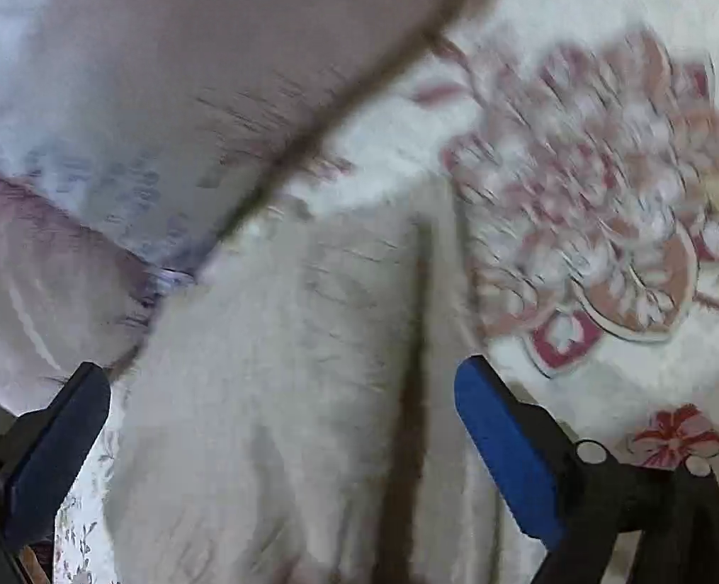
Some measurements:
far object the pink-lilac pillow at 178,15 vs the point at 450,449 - the pink-lilac pillow at 178,15
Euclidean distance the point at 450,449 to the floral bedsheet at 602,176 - 108 mm
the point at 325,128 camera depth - 265 mm
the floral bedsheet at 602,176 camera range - 131 mm
